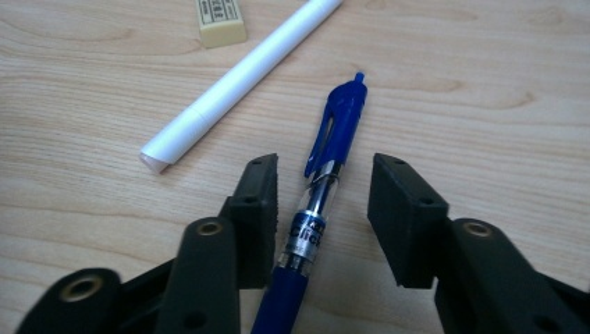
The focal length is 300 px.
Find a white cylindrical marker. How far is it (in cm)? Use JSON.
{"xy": [169, 145], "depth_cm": 11.6}
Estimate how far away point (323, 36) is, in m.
0.165
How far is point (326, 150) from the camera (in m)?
0.117
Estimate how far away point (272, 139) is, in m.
0.131
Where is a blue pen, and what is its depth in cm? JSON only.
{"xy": [283, 295], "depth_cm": 9.0}
